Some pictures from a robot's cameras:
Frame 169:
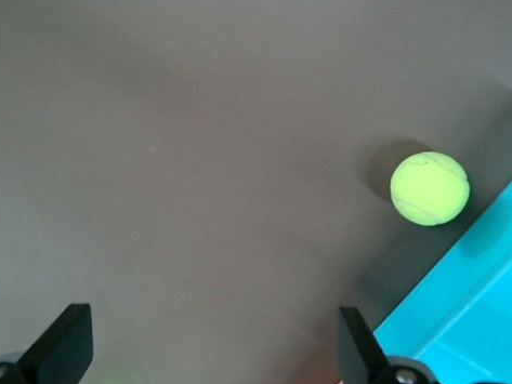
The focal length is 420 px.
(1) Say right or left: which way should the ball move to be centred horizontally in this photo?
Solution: left
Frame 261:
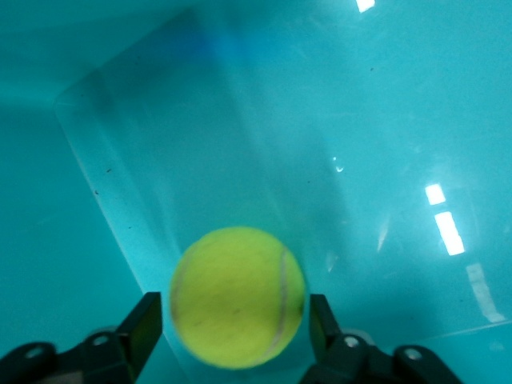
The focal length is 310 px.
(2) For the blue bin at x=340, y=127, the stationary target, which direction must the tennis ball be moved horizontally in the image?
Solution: right
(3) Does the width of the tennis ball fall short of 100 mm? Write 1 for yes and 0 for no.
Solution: 1
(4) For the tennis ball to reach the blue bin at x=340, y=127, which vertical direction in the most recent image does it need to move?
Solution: up
